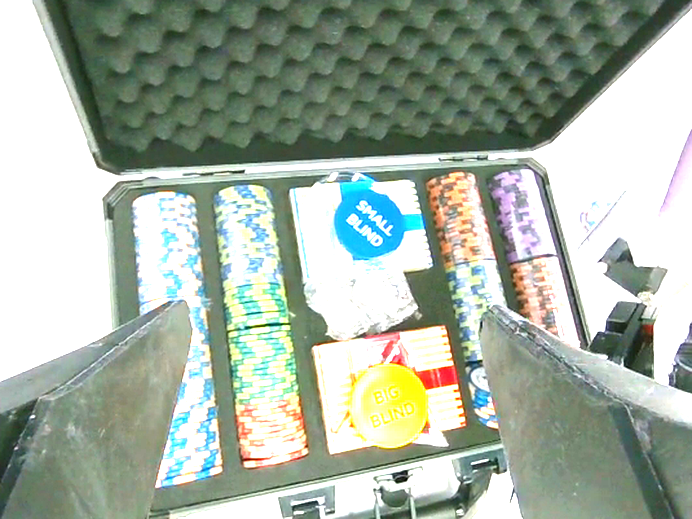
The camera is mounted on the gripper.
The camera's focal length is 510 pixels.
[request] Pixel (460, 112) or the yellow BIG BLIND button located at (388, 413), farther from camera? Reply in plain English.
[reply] Pixel (460, 112) sits farther back.
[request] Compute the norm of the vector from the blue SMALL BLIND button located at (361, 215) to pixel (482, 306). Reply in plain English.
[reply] Close to 102 mm.
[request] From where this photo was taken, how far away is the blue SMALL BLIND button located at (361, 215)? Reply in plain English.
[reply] It's about 334 mm away.
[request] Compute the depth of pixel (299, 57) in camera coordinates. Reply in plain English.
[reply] Around 283 mm.
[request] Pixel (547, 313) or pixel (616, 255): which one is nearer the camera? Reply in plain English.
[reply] The closer one is pixel (616, 255).
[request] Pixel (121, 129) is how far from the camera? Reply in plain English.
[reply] 300 mm or so.
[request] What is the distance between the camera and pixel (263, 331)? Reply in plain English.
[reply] 304 mm from the camera.
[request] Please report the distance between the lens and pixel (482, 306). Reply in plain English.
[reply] Somewhere near 345 mm.
